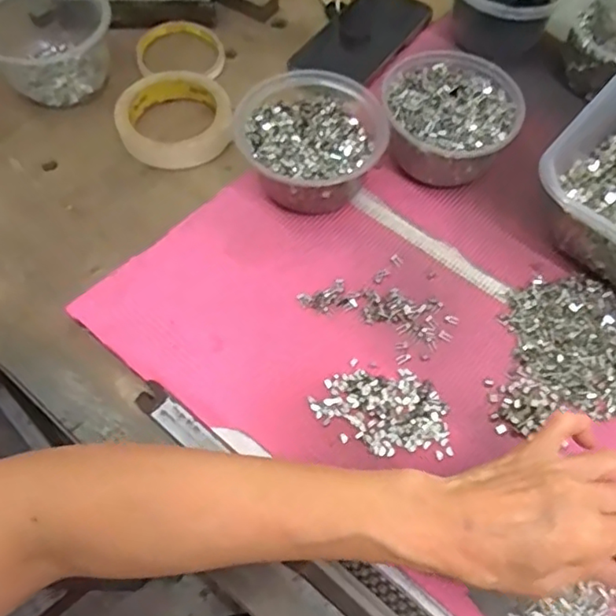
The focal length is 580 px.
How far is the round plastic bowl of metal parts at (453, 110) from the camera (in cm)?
49.4
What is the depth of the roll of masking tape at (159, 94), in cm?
51.9
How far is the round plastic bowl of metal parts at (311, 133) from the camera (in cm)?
48.1
